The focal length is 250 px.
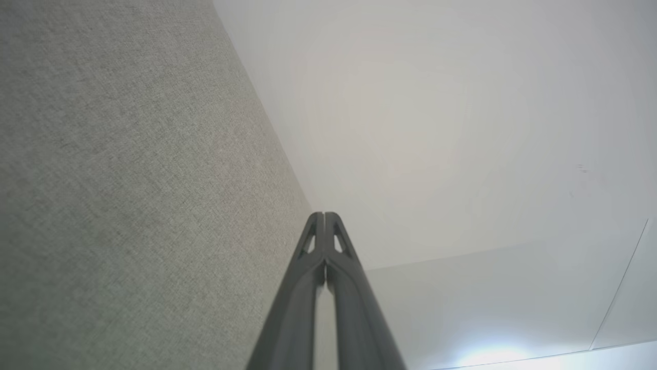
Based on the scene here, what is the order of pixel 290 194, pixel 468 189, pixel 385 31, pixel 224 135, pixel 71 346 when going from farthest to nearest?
pixel 468 189 → pixel 385 31 → pixel 290 194 → pixel 224 135 → pixel 71 346

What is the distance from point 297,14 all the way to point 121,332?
542 mm

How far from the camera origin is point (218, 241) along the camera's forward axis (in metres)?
0.203

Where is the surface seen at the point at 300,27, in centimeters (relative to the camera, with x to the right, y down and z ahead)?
(-5.9, -29.6, 50.0)

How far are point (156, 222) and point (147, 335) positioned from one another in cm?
6.5

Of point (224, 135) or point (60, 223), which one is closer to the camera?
point (60, 223)

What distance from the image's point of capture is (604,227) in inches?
25.52

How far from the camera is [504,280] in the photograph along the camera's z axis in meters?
0.802

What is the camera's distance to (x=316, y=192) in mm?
708

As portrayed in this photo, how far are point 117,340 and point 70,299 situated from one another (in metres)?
0.033

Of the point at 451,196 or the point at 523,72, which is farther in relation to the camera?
the point at 451,196

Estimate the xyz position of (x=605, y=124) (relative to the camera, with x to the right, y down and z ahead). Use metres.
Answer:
(0.612, -0.112, 0.526)

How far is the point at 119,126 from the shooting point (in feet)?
0.492

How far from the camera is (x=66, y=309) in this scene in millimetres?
106

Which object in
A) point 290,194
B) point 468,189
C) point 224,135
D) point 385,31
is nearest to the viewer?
point 224,135

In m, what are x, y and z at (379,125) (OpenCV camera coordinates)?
(0.118, -0.118, 0.590)

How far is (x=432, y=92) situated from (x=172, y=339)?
57.4 centimetres

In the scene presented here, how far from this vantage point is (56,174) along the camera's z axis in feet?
0.374

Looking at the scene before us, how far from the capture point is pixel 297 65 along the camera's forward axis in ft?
1.763

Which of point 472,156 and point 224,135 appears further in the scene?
point 472,156

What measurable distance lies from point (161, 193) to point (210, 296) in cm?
8.3

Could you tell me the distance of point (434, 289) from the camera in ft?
2.881

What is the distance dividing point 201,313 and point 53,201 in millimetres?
113
